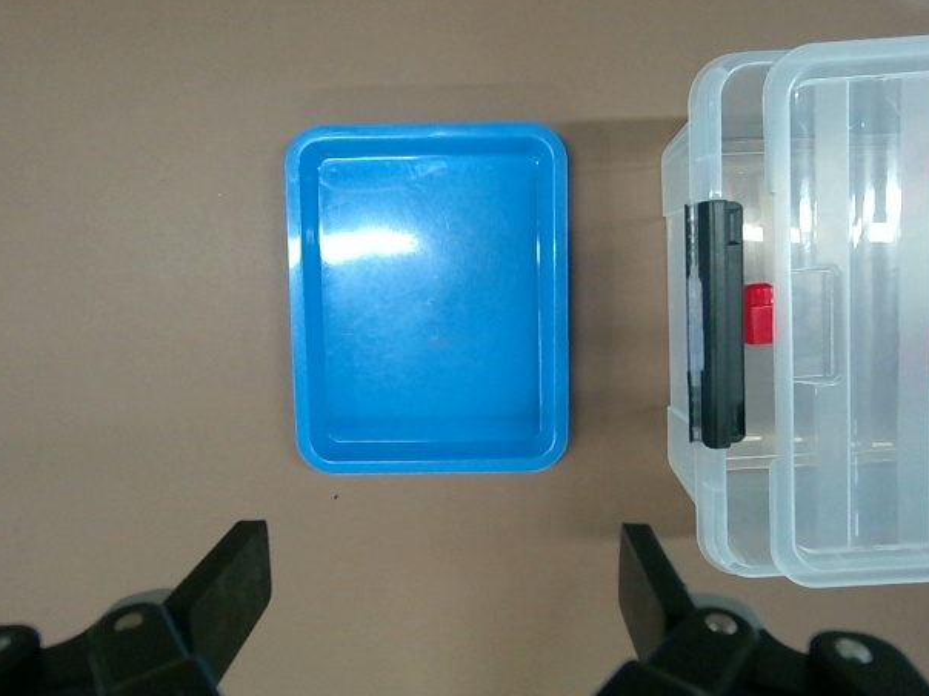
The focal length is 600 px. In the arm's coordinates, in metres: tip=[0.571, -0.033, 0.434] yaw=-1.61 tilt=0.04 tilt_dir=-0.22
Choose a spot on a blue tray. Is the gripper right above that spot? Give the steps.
Blue tray: pixel (431, 292)
Where the gripper would land: (469, 372)
Offset right in the image ≈ -0.036 m
Offset up in the image ≈ 0.082 m
Image right, in the arm's axes = (cos(yaw), sin(yaw)) = (cos(-1.61), sin(-1.61)) = (-0.039, -0.999)
Image up, in the arm's axes = (-sin(yaw), cos(yaw)) = (0.999, -0.039)
Move = offset right · image right + offset up · image up = -0.036 · (-0.039, -0.999) + 0.082 · (0.999, -0.039) = (0.083, 0.033) m
Goal = tip + move = (0.571, -0.033) + (0.083, 0.033) = (0.654, 0.000) m
Distance to move = √(0.083² + 0.033²) = 0.089 m
Lined up (within 0.02 m)? 0.089 ≥ 0.02, so no
